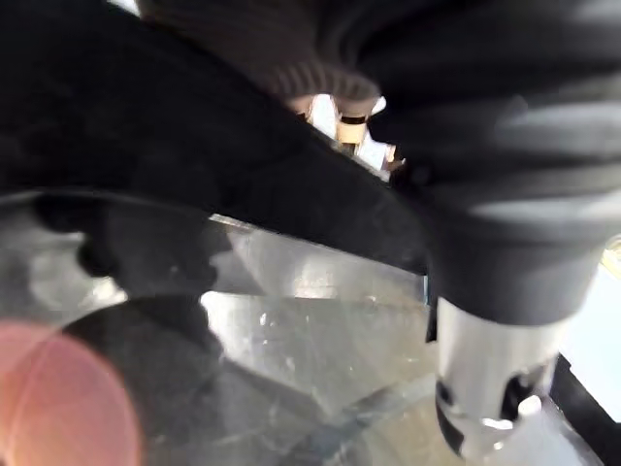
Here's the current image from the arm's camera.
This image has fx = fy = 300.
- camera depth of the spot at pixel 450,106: 6.7 cm.
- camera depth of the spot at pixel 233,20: 8.5 cm.
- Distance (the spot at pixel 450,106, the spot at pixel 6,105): 13.3 cm.
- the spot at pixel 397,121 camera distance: 7.3 cm.
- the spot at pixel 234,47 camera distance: 8.8 cm.
